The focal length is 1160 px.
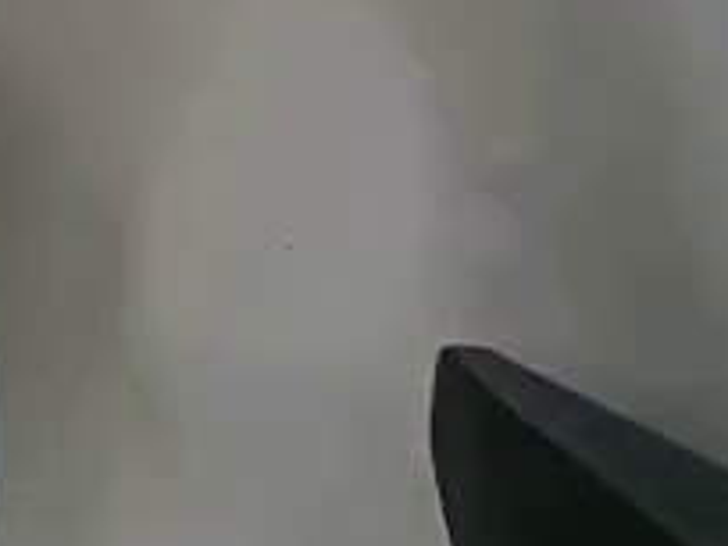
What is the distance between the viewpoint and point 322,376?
6.78 inches

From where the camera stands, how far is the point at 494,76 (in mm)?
168

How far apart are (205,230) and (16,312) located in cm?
2.8

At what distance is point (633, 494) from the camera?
0.084 metres

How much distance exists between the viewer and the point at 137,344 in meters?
0.159

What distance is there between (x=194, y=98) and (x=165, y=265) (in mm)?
23

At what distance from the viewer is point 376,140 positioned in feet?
0.538

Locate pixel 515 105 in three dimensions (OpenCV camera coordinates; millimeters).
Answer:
(20, -24, 171)

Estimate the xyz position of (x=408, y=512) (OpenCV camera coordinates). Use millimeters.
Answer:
(6, 37, 187)

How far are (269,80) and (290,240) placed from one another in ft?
0.075

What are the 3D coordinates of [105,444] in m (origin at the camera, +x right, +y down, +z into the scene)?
(-0.037, 0.024, 0.162)

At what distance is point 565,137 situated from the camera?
176 mm

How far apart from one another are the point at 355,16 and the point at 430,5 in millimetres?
11

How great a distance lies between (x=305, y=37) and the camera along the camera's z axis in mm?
155

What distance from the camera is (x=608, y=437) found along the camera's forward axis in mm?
90

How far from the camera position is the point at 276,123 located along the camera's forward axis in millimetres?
157

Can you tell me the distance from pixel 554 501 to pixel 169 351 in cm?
7.9
